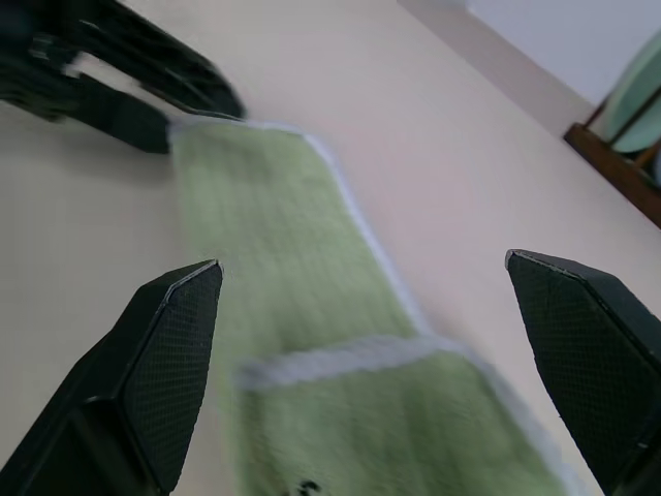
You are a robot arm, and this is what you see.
Tell me how far into the scene point column 594, row 131 sits, measured from the camera. A rough figure will do. Spell it out.
forty-four centimetres

Measure the straight-line distance from point column 594, row 131 to point column 327, row 316. A rough figure will do. Spell it out.
forty-two centimetres

how far is point column 232, row 166 from point column 608, row 334 in real life
A rough figure will do. Spell it out.
twenty-one centimetres

Along the viewing direction, how far away is point column 287, row 343? A rough figure will do. Spell it out.
seventeen centimetres

Now find how far point column 287, row 343 is from point column 159, row 463. A rough figure will do. Spell it out.
eleven centimetres

